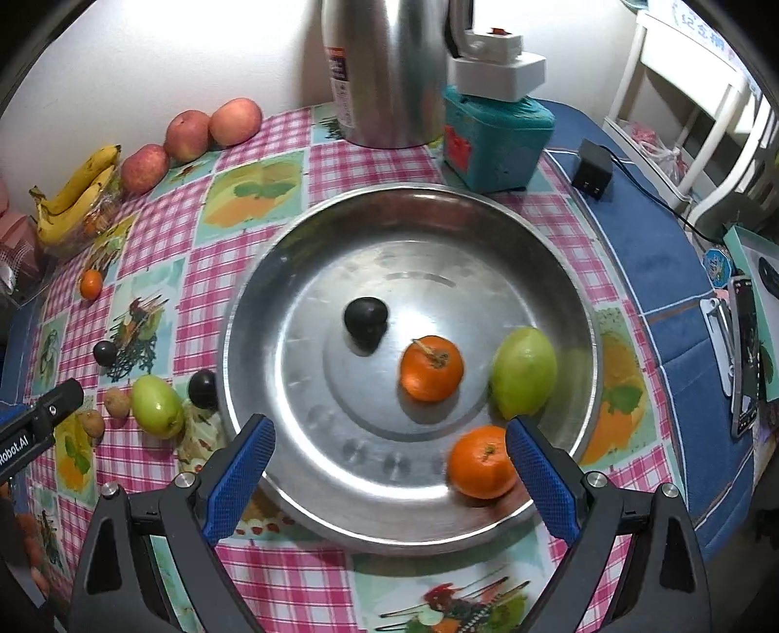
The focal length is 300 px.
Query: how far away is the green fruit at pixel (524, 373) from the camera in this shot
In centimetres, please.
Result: About 14.6 centimetres.
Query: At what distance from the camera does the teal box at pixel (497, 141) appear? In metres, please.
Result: 0.182 metres, roughly.
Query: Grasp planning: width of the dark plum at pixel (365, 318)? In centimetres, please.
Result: I'd say 2.6 centimetres.
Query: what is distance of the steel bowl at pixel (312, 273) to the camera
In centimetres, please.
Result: It's 20.8 centimetres away.
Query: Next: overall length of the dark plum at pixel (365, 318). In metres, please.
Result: close to 0.038 metres
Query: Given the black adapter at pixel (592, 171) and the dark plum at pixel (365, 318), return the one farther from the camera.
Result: The black adapter is further.
